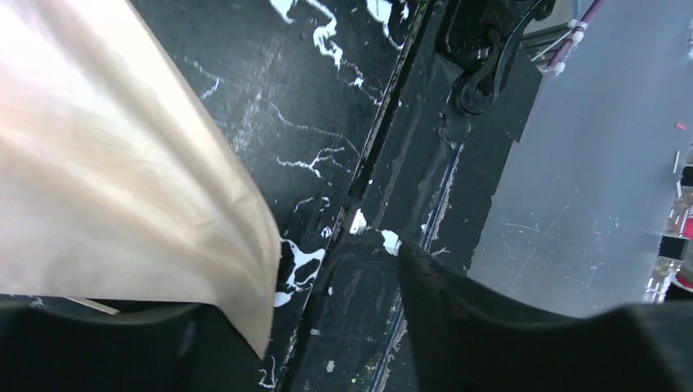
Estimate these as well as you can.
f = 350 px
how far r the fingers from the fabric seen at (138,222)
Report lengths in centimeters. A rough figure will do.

8

